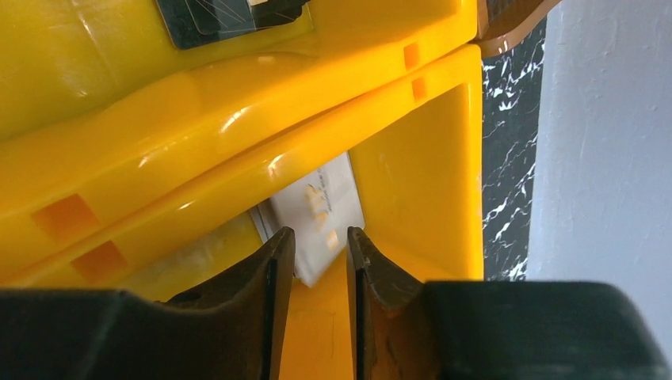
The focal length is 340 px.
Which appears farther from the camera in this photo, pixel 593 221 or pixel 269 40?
pixel 593 221

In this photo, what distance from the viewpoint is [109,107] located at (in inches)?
4.13

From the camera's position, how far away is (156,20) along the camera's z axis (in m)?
0.120

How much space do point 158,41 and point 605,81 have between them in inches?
14.84

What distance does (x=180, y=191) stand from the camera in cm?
7.1

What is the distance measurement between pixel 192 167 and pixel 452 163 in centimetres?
9.9

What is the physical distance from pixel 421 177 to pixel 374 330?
9.1 cm

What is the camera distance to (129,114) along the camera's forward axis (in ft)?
0.288

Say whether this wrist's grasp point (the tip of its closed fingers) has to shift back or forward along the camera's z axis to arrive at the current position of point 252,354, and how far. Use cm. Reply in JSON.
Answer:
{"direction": "back", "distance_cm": 6.5}

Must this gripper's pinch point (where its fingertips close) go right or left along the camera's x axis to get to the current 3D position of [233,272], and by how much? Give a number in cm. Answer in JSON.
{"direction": "left", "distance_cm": 2.0}

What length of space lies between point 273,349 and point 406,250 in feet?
0.326

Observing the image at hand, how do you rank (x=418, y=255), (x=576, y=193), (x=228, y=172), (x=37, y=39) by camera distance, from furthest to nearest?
1. (x=576, y=193)
2. (x=418, y=255)
3. (x=37, y=39)
4. (x=228, y=172)

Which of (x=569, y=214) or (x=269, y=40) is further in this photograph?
(x=569, y=214)

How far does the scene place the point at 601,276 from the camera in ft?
1.337

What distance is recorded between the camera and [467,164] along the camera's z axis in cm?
13.1

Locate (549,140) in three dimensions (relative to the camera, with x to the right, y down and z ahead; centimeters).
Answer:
(23.6, -5.9, 37.8)

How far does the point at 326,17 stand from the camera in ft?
0.480

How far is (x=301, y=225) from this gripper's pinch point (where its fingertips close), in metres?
0.027

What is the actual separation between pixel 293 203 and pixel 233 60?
69mm

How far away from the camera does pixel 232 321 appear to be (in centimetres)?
6.8

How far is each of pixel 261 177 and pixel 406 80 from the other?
51mm

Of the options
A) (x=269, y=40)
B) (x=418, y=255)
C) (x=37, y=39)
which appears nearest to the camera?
(x=37, y=39)

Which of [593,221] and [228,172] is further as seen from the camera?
[593,221]

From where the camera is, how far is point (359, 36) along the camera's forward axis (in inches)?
4.37

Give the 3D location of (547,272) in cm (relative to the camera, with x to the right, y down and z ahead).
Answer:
(28.4, 10.7, 45.9)

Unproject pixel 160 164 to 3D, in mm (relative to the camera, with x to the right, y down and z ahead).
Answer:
(-33, -6, 65)

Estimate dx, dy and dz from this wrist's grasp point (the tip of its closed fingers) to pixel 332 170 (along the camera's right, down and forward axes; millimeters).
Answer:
(6, -30, 31)
